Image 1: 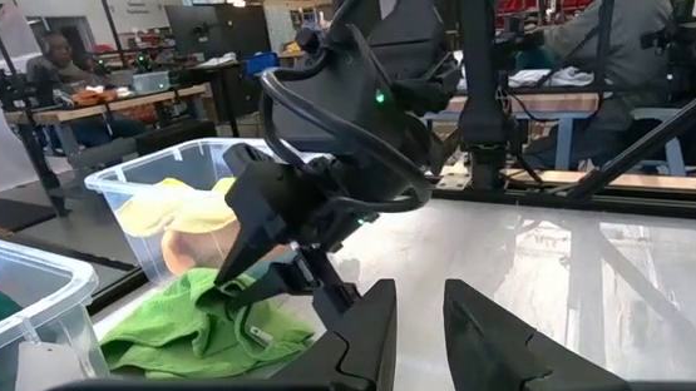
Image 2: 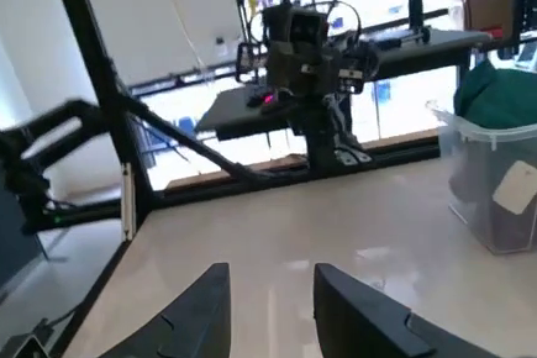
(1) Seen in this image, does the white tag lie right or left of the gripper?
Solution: right
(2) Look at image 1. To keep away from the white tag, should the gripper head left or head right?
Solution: right
